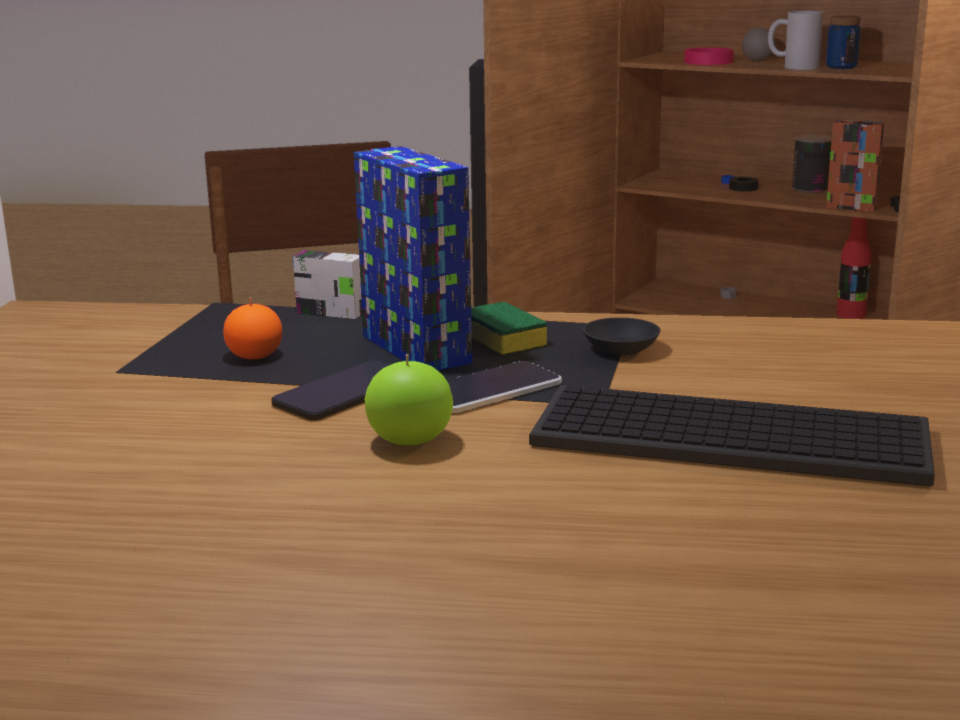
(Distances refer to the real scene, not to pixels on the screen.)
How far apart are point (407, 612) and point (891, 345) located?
76.2 centimetres

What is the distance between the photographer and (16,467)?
1.151 meters

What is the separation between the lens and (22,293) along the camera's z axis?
4757 millimetres

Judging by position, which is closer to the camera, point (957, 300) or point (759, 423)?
point (759, 423)

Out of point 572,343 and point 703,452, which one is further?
point 572,343

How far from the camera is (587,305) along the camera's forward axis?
268.3 cm

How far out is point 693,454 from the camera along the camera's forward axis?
1131 mm

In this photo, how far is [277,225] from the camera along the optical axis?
2880 mm

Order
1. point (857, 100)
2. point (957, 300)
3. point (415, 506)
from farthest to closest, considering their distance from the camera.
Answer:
point (857, 100) → point (957, 300) → point (415, 506)

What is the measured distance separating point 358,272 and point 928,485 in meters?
0.736

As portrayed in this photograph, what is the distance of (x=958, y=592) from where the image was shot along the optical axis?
91.8cm

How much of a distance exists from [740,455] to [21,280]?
170.56 inches

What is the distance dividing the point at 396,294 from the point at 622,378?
10.39 inches

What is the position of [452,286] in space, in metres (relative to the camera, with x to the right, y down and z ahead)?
(-0.029, -0.079, 1.346)

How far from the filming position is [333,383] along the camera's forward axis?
1315 mm

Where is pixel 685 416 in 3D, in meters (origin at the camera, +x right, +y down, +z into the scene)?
(0.195, 0.054, 1.193)

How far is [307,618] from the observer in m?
0.899

